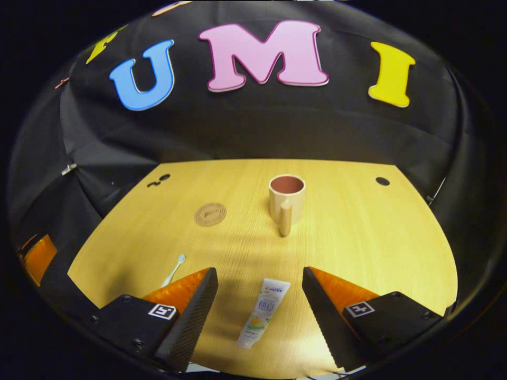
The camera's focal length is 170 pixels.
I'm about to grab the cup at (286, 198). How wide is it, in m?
0.070 meters
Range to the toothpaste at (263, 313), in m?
0.211 meters
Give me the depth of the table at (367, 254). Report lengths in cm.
26.9 centimeters
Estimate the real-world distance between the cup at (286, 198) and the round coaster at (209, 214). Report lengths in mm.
217 millimeters
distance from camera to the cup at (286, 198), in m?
0.325 meters
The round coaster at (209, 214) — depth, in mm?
433 millimeters
